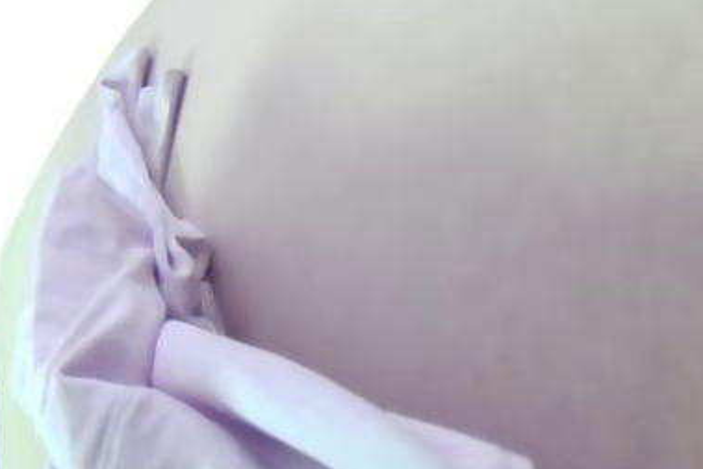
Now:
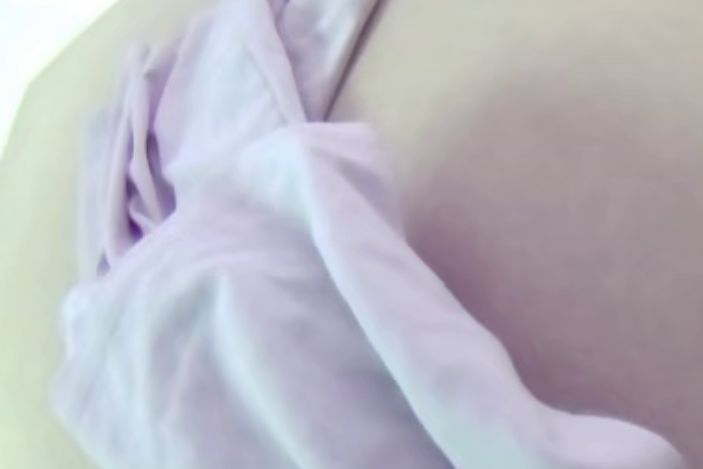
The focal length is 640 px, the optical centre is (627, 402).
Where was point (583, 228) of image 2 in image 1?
[280, 161]
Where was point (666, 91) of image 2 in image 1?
[314, 55]
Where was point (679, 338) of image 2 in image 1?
[327, 196]
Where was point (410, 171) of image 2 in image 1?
[206, 179]
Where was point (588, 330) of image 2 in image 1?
[288, 220]
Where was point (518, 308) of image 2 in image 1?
[257, 228]
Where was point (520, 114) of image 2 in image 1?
[250, 113]
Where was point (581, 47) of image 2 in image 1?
[275, 54]
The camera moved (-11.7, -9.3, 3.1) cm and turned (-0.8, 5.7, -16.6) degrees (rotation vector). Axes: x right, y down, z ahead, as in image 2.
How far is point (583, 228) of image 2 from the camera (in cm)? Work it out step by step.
Match in image 1: (280, 161)
Lens distortion: too large to triangulate
Depth ≈ 17.6 cm
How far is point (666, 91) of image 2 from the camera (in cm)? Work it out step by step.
Match in image 1: (314, 55)
Lens distortion: too large to triangulate
Depth ≈ 17.2 cm
